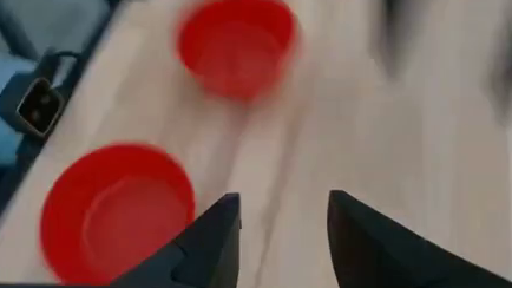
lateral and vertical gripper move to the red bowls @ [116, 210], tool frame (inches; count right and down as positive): -4.7, 4.5
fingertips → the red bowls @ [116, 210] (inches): 9.9
